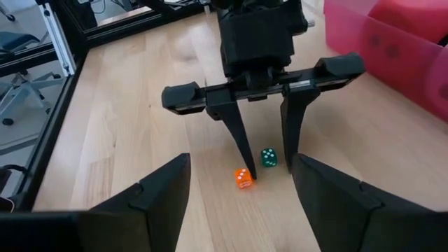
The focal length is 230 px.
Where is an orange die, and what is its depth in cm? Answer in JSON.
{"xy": [243, 178], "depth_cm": 21.6}
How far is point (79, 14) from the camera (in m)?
0.524
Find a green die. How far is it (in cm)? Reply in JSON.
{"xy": [269, 162], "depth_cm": 22.0}
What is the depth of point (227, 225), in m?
0.194
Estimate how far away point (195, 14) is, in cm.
54.6
